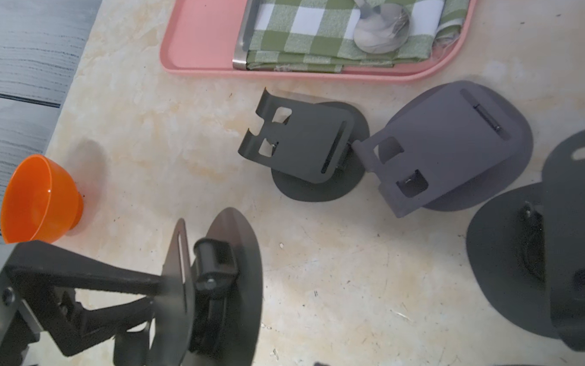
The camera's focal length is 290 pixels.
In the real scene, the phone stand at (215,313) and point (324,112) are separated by 179 mm, point to point.
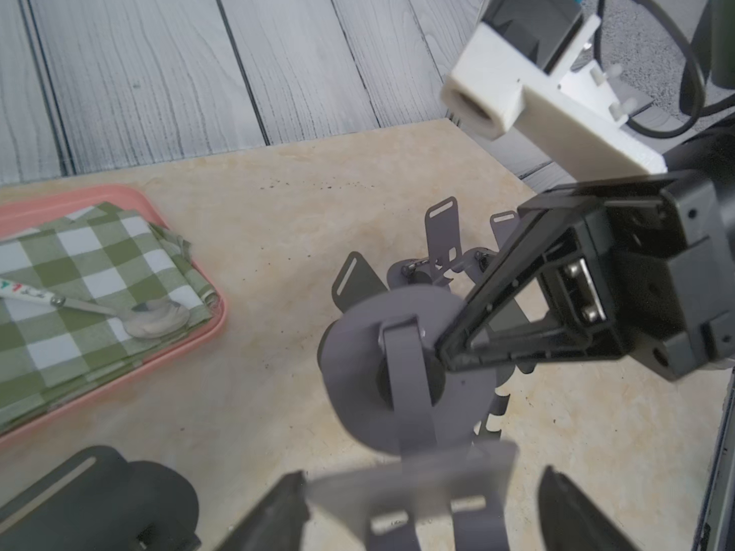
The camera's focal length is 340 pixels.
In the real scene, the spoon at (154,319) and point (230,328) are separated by 59 mm, point to point.
